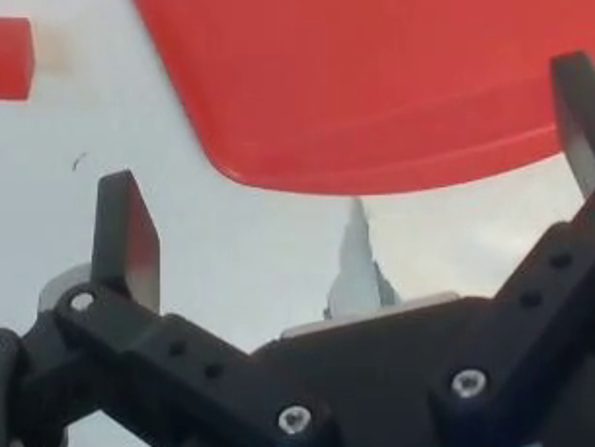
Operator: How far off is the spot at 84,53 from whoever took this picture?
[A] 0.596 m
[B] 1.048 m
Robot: A
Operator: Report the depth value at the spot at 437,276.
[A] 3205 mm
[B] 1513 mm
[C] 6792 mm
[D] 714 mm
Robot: D
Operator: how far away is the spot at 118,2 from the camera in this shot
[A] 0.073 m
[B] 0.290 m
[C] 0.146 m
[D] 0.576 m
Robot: D
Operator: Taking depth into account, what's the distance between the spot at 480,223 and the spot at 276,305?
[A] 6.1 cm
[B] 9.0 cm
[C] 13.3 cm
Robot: C
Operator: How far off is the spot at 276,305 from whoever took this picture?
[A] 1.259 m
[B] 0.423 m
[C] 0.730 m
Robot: C
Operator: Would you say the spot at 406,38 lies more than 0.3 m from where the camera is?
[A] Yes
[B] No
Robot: A
